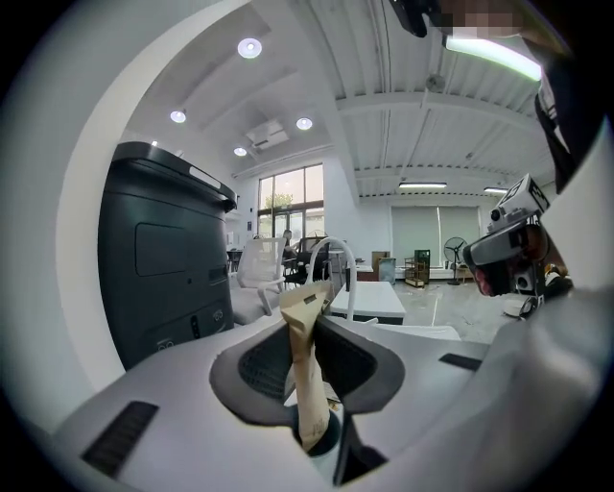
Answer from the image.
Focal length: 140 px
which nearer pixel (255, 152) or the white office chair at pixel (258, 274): The white office chair at pixel (258, 274).
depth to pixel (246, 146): 5.15 m.
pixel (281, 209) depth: 6.01 m.
